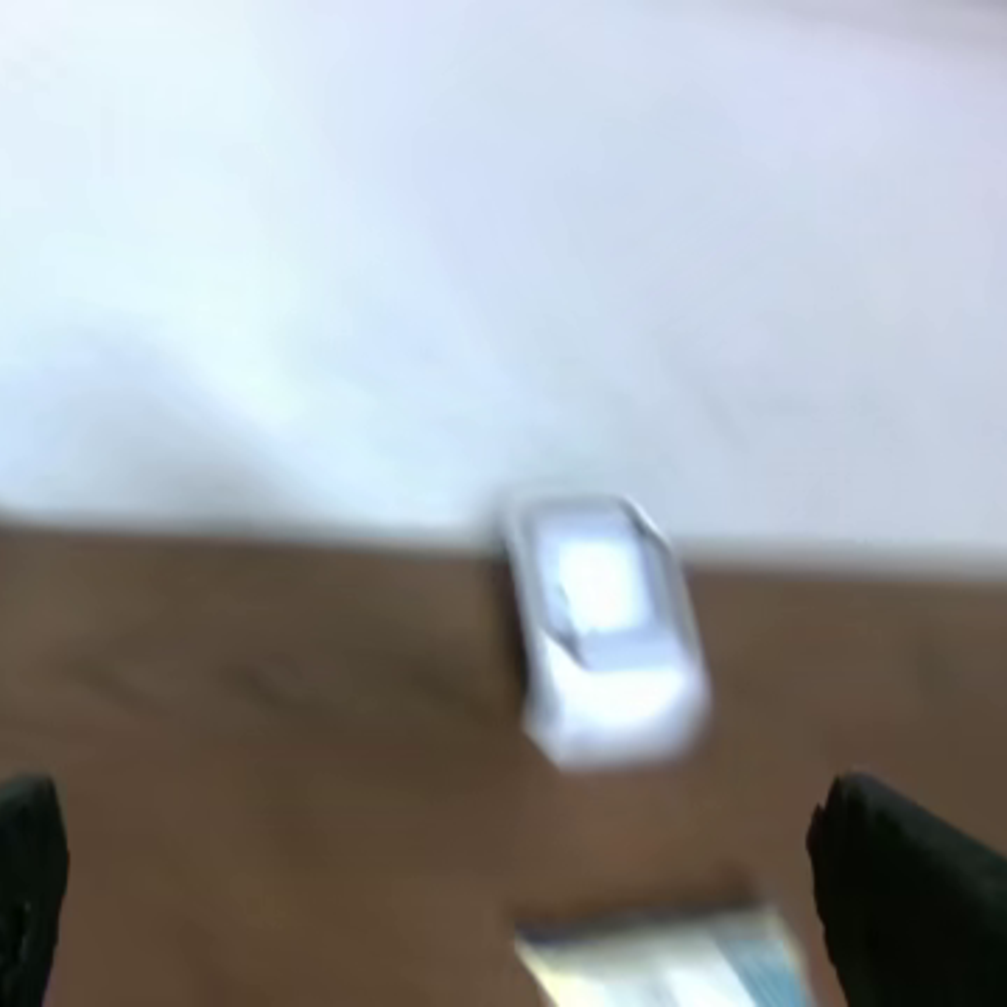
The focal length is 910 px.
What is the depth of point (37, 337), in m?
0.43
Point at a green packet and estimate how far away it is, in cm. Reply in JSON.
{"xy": [714, 955], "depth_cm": 45.2}
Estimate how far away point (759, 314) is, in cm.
45.9
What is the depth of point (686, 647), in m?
0.50
